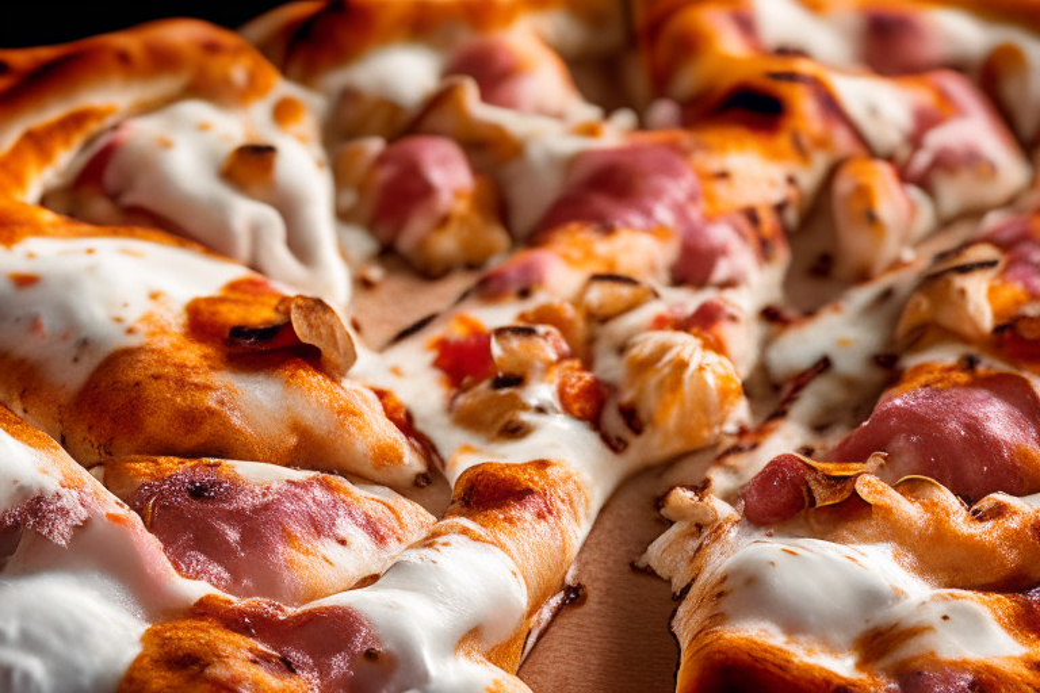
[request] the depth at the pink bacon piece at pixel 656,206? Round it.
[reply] Around 13 inches.
